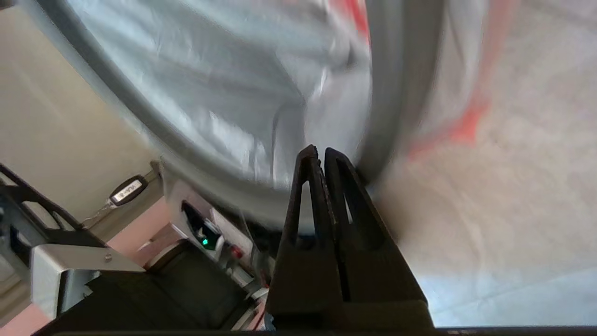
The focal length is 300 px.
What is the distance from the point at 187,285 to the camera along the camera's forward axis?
1.514ft

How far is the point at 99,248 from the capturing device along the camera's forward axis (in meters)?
0.428

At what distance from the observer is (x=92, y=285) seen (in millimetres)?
392

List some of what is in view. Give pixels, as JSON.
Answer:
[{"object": "hoop", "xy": [396, 94]}]

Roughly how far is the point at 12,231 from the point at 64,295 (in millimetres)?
142

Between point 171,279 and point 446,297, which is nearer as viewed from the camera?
point 171,279

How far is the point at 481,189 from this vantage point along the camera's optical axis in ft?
1.361

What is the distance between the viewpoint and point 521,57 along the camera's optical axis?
285 millimetres

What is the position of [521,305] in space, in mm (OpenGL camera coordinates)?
(381, -234, -511)

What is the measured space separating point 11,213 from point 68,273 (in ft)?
0.456

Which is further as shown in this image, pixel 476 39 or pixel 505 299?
pixel 505 299

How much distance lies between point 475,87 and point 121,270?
0.510 meters

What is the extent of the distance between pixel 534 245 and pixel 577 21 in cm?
30.5

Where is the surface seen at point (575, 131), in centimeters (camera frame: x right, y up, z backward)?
(27.5, 3.8, -29.7)

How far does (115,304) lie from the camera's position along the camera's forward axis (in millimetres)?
381

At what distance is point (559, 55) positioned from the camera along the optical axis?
0.872 feet

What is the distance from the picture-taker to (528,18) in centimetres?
26.2

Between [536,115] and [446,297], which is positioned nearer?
[536,115]
